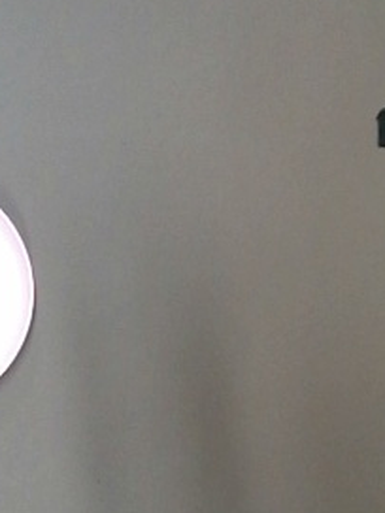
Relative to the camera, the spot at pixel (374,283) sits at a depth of 0.713 metres.
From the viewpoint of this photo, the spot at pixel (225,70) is 0.675 metres away.
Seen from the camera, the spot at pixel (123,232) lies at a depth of 0.638 metres.
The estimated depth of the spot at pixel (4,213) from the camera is 0.585 metres.
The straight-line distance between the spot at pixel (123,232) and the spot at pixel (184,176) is 0.075 metres.
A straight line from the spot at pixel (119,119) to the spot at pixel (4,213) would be 0.134 metres long.
